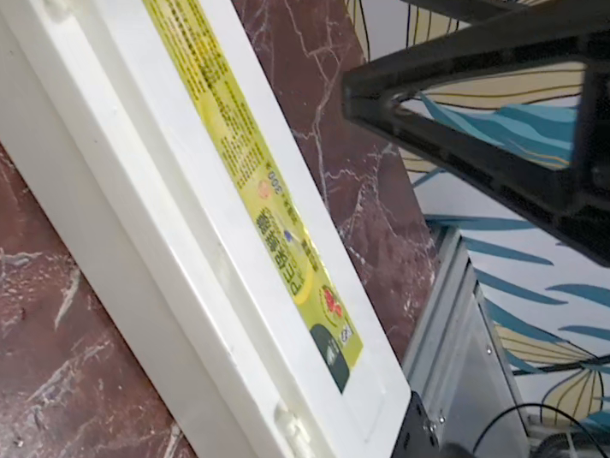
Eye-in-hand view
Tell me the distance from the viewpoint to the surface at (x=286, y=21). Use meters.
About 0.474 m
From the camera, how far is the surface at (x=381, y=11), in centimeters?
About 62.4 cm
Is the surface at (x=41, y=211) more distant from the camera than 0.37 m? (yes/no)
No
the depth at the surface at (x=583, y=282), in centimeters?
About 72.9 cm
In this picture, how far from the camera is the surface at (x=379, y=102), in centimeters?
About 18.4 cm
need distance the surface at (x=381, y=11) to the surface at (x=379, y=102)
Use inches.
About 18.8 in
